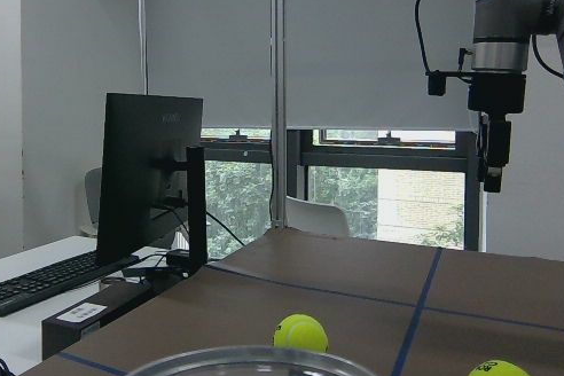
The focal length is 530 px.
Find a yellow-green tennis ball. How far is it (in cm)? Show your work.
Location: (299, 330)
Edges: (276, 328), (325, 335)
Size in pixels = sqrt((325 - 276)^2 + (335 - 328)^2) = 49 px
True size: about 5.8 cm
Distance = focal length * true size / size in pixels = 530 * 5.8 / 49 = 62.7 cm
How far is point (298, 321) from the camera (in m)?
0.649
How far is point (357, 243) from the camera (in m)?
1.239
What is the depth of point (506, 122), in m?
0.732
